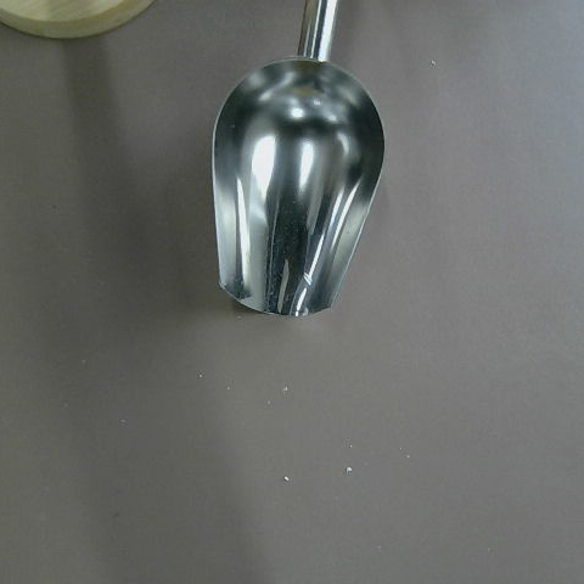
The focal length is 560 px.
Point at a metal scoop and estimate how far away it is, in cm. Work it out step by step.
Position in the image: (296, 195)
Endpoints: (212, 158), (382, 158)
Apparent size = 382 - 212 = 170 px
Physical size: about 9.6 cm
Depth = focal length * physical size / apparent size = 560 * 9.6 / 170 = 31.6 cm
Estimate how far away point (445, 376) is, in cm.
35.8
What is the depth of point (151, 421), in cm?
34.9
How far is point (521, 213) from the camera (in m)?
0.36
